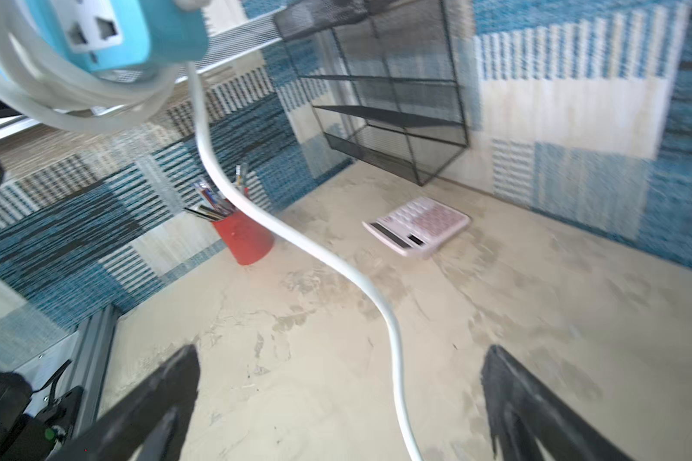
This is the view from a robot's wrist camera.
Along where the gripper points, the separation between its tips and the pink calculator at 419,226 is 36.1 cm.
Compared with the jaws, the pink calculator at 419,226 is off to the right.
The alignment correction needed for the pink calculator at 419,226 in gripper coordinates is 12.6 cm to the right and 17.0 cm down.
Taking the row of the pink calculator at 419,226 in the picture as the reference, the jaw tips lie below it.
